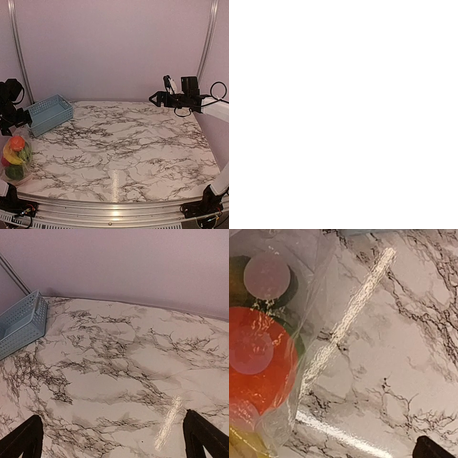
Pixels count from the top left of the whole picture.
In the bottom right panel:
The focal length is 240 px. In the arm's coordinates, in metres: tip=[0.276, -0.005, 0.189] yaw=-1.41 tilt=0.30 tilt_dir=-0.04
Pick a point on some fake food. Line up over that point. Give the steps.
Fake food: pixel (238, 360)
Where the gripper would land: (303, 354)
Error right in the image ≈ -0.038 m
Error up in the image ≈ 0.033 m (measured parallel to the ground, though from here the point appears below the landing spot)
Image right, in the arm's axes = (cos(yaw), sin(yaw)) = (cos(-1.41), sin(-1.41)) = (0.160, -0.987)
Image up, in the arm's axes = (-sin(yaw), cos(yaw)) = (0.987, 0.160)
Move = error right × image right + error up × image up = -0.038 × (0.160, -0.987) + 0.033 × (0.987, 0.160) = (0.026, 0.043) m
New position = tip + move = (0.276, -0.005) + (0.026, 0.043) = (0.302, 0.038) m
Length of the move = √(0.026² + 0.043²) = 0.050 m
Lined up before the move (within 0.02 m)? 0.050 ≥ 0.02, so no
